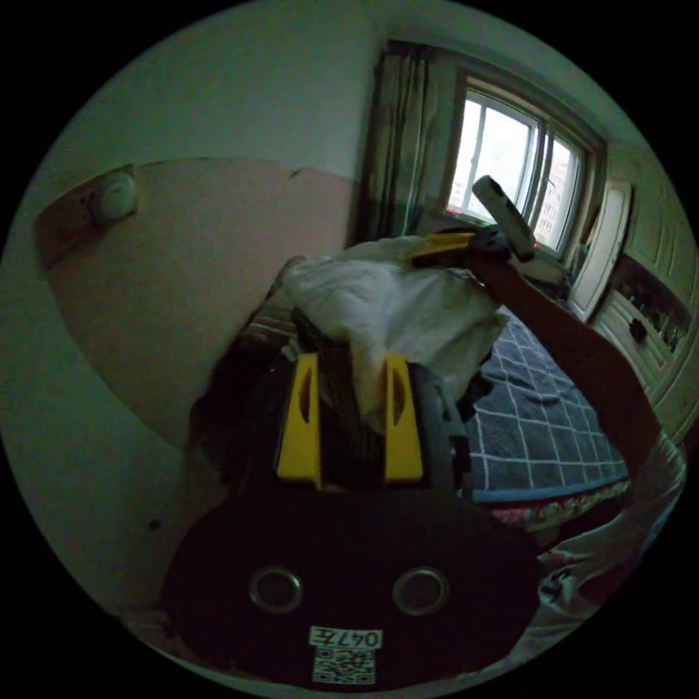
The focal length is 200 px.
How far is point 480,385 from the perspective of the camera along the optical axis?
0.283 meters
